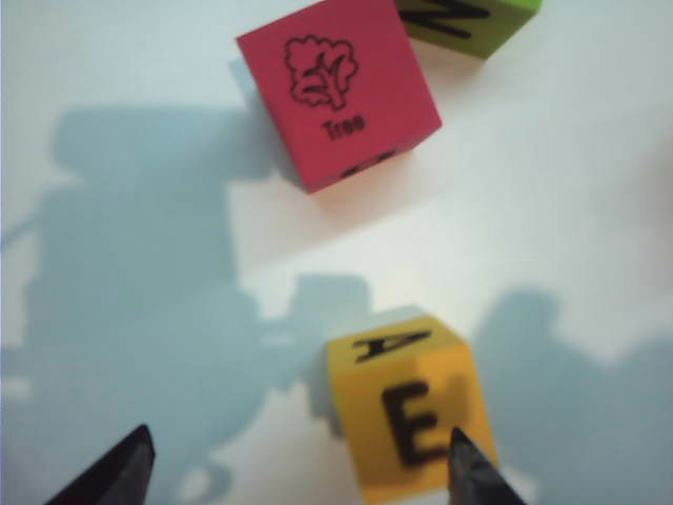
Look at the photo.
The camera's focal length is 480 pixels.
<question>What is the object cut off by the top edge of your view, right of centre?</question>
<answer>It is a green block with a black letter on it.</answer>
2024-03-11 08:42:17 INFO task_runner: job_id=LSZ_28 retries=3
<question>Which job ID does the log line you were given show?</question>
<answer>The job ID in the log line is LSZ_28.</answer>
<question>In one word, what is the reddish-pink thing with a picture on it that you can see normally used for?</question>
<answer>Play</answer>
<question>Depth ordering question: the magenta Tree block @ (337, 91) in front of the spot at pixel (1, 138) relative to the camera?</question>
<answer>yes</answer>
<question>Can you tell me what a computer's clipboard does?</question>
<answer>A clipboard temporarily stores copied or cut data so it can be pasted elsewhere.</answer>
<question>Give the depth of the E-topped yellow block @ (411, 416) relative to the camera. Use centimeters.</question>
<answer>Somewhere near 16.6 cm.</answer>
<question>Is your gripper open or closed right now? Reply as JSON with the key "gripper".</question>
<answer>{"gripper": "open"}</answer>
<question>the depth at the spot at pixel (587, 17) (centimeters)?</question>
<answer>Maybe 20.4 cm.</answer>
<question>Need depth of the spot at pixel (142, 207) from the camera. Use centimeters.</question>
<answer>The spot at pixel (142, 207) sits about 20.2 cm away.</answer>
